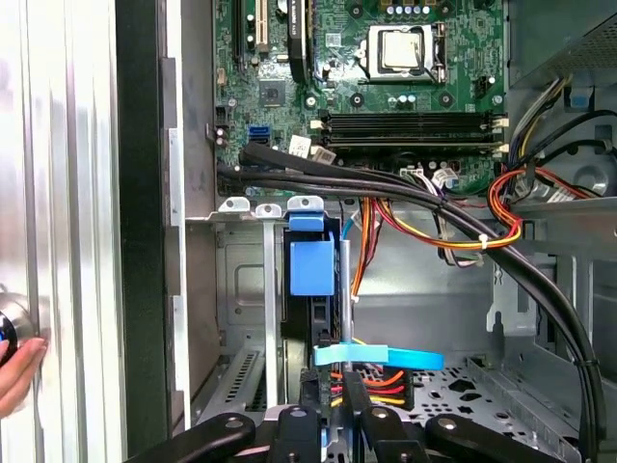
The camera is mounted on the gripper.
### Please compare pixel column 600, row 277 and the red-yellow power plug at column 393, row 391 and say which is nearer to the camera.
the red-yellow power plug at column 393, row 391

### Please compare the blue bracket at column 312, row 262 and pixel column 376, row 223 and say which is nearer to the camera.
the blue bracket at column 312, row 262

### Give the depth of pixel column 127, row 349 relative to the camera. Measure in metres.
0.168 metres

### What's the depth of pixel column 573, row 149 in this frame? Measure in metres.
0.327 metres

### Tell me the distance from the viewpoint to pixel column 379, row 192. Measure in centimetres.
25.8 centimetres

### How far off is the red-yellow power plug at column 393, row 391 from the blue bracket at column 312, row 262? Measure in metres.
0.077 metres

